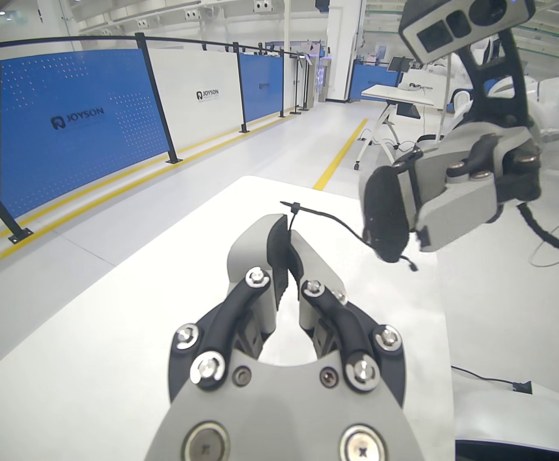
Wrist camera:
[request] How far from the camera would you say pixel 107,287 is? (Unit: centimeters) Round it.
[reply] 37 cm
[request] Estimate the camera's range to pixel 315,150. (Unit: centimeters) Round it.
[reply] 280 cm
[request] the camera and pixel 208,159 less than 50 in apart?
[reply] No
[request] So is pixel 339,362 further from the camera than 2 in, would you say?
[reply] Yes
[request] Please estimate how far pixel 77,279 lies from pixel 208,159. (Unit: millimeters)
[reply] 1862 mm
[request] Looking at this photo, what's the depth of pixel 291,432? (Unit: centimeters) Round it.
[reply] 5 cm
